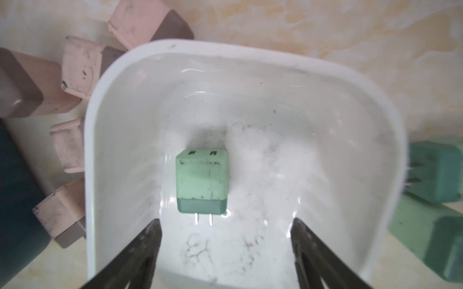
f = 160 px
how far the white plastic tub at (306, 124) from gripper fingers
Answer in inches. Around 4.1 inches.
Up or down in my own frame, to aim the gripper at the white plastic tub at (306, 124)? Up.
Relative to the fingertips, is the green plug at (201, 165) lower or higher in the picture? Higher.
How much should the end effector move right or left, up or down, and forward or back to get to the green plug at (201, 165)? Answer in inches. 0.8 inches left, then 0.8 inches up, then 1.5 inches forward.
